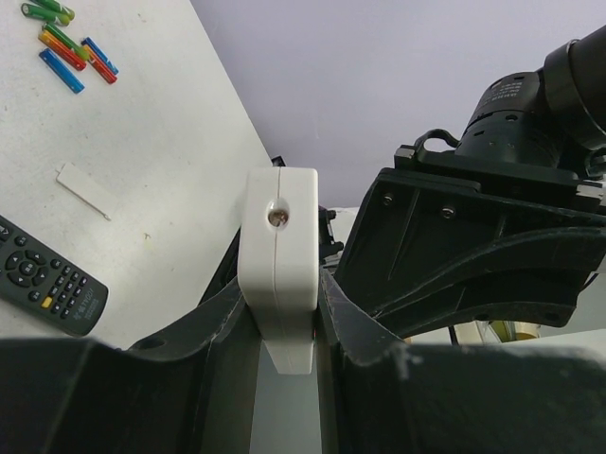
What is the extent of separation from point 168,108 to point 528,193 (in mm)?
465

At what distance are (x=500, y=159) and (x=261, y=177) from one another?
0.141 m

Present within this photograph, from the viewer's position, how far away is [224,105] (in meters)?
0.664

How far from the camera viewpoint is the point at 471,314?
185 mm

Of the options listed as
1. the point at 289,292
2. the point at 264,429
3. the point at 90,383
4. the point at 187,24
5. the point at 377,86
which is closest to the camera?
the point at 90,383

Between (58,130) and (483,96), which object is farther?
(58,130)

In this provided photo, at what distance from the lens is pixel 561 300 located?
17.4 centimetres

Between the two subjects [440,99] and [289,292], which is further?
[440,99]

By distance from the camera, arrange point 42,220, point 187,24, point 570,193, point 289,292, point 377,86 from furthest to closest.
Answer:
1. point 377,86
2. point 187,24
3. point 42,220
4. point 570,193
5. point 289,292

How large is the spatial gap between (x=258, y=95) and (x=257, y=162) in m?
0.143

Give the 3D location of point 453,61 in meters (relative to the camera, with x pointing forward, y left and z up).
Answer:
(0.673, -0.277, 0.311)

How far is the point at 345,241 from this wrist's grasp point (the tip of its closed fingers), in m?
0.380

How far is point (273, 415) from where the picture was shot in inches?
20.58

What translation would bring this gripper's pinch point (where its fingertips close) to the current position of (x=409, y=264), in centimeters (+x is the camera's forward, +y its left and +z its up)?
(1.9, -5.4, 0.2)

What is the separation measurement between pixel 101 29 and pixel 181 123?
0.463 ft

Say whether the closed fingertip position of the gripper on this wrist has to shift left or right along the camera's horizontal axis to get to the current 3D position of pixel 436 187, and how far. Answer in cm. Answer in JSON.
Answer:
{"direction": "right", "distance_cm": 6.7}

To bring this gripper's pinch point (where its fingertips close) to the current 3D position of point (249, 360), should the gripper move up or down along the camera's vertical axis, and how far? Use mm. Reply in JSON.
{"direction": "down", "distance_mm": 22}

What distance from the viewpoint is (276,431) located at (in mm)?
509

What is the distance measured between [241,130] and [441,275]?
1.999 feet

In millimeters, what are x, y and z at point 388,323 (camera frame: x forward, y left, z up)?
(182, -43, -45)

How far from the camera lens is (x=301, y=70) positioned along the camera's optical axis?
28.20 inches

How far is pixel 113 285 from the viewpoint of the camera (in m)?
0.350

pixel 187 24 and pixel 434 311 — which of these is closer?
pixel 434 311

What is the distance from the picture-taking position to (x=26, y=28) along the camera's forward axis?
33.6 cm

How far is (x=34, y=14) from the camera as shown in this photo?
1.124 feet

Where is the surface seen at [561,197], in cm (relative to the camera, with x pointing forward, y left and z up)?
(16.2, -11.4, 1.5)
